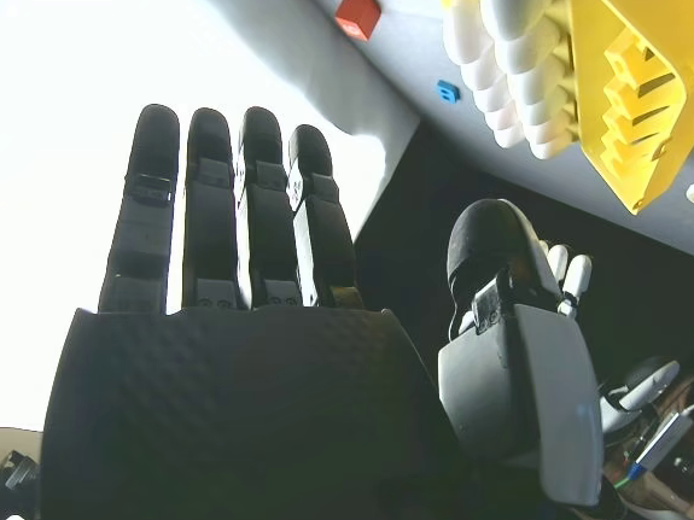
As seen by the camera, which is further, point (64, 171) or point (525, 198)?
point (525, 198)

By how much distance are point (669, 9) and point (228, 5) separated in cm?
40.6

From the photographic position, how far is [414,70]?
53.8 centimetres

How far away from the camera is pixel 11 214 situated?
15.03 inches

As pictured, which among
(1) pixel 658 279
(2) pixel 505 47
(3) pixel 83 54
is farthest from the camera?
(1) pixel 658 279

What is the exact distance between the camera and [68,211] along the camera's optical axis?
414 millimetres

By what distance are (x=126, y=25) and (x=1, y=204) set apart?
0.715ft

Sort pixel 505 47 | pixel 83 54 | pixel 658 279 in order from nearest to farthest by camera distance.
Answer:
pixel 505 47 < pixel 83 54 < pixel 658 279

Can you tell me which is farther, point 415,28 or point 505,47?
point 415,28

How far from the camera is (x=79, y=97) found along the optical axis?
1.248 feet

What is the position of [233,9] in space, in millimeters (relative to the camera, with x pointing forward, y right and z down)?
(432, -125, -277)

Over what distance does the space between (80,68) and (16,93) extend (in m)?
0.06

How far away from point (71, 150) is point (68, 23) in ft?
0.39

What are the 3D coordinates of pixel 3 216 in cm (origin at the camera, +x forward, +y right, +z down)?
(37.8, -35.3, -4.6)

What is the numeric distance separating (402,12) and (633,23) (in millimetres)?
278

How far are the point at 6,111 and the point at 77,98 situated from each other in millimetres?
63

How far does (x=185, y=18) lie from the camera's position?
0.41 metres

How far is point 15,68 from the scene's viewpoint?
1.114 feet

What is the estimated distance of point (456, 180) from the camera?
0.92 m

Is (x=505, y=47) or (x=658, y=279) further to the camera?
(x=658, y=279)

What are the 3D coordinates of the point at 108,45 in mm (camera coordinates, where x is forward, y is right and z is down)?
(374, -233, -210)

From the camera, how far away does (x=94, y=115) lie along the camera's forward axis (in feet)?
1.30

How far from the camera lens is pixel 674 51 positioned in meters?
0.17
